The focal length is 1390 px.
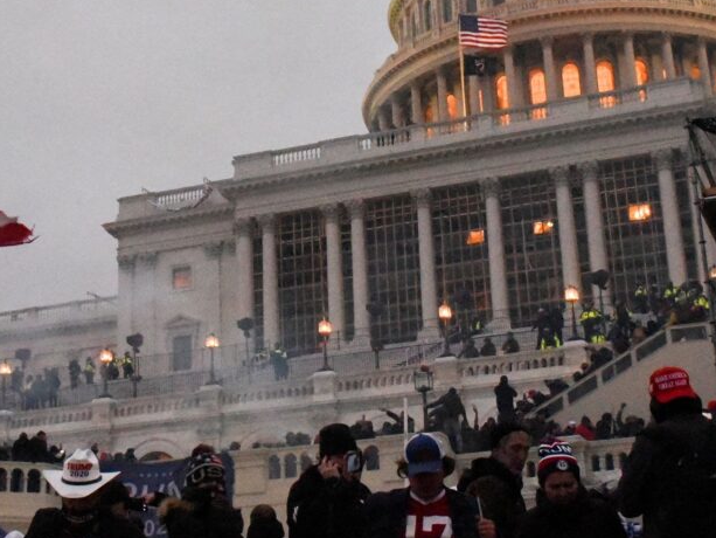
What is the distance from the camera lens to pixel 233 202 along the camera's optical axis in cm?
6594

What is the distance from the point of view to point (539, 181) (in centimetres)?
6120

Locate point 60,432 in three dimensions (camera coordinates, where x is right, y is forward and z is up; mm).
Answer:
(-10665, 49571, -5839)

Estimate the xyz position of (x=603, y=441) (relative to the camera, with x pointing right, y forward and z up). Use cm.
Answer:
(464, 2696, -325)

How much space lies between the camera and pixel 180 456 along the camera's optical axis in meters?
47.5

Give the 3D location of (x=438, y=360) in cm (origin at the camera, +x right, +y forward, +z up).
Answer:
(258, 4519, -293)

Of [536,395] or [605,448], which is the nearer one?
[605,448]

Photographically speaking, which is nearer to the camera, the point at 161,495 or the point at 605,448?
the point at 161,495

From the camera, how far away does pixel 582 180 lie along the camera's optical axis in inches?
2378

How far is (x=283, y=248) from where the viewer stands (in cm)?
6473

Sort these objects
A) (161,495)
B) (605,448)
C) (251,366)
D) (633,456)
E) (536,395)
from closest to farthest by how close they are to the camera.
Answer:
(633,456)
(161,495)
(605,448)
(536,395)
(251,366)

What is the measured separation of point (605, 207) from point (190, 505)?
172 ft

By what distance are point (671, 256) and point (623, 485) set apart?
5008cm

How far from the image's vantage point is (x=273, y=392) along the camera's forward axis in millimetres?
47616

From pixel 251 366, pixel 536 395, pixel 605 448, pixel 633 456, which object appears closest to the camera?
pixel 633 456

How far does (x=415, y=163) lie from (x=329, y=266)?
603cm

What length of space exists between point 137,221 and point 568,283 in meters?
22.5

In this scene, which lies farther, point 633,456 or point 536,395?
point 536,395

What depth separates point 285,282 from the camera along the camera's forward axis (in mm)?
63959

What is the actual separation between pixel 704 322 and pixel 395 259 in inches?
1093

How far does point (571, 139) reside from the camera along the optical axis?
60644 mm

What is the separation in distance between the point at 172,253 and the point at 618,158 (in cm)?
2211

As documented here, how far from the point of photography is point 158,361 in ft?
215
